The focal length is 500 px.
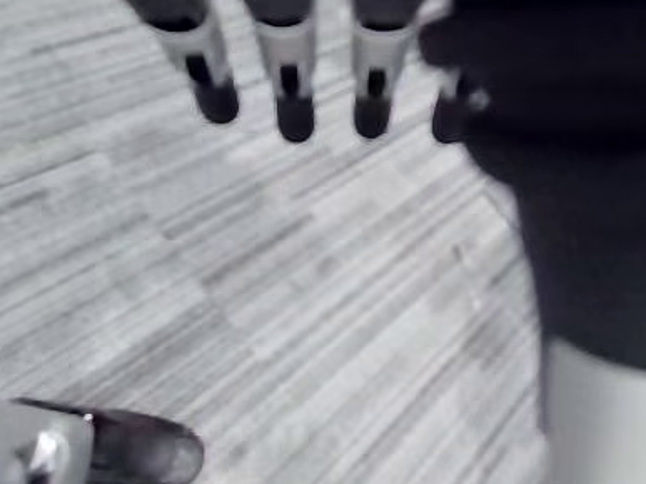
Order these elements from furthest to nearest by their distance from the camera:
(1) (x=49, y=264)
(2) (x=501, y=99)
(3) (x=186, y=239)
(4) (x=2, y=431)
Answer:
(3) (x=186, y=239)
(1) (x=49, y=264)
(4) (x=2, y=431)
(2) (x=501, y=99)

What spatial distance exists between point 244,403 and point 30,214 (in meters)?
0.295

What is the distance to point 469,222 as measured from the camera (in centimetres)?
77.5

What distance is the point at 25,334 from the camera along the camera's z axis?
475 mm

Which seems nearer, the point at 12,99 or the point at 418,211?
the point at 12,99

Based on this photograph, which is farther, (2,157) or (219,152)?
(219,152)

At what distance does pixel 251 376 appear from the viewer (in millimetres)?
548

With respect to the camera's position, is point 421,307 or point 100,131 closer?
point 100,131

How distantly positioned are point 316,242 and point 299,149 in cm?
13.8

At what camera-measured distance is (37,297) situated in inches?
19.29

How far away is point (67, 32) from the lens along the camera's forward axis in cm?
60.6

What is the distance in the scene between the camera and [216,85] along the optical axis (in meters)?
0.151

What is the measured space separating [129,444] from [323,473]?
0.207 metres

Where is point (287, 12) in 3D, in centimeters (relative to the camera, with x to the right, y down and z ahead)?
(-0.8, -5.2, 11.3)

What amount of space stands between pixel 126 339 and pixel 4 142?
9.71 inches

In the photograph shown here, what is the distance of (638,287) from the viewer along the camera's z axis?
5.5 cm

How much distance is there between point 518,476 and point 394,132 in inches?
19.90

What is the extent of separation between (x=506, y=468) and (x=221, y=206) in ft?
1.589

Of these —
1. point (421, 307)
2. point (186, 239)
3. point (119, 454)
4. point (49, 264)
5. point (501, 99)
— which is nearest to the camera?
point (501, 99)

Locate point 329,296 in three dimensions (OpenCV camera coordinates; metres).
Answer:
(0.009, 0.067, 0.624)

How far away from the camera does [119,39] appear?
632mm

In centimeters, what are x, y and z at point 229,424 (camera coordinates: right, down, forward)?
(-9.6, 18.8, 52.2)

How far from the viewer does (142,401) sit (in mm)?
497
